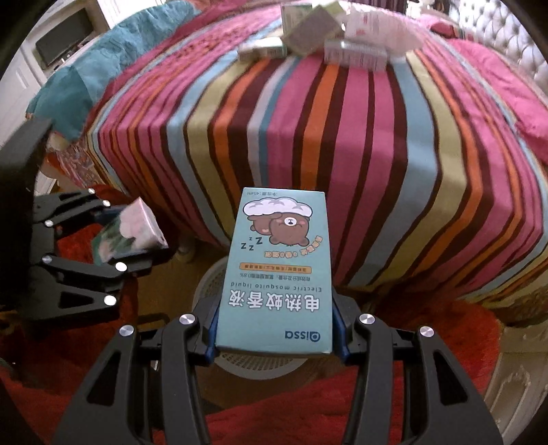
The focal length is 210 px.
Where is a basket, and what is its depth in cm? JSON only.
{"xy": [212, 284], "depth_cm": 40.7}
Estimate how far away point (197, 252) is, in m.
0.674
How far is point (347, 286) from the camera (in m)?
0.431
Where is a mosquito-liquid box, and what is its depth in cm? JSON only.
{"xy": [279, 274], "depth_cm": 8.8}
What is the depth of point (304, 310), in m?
0.080
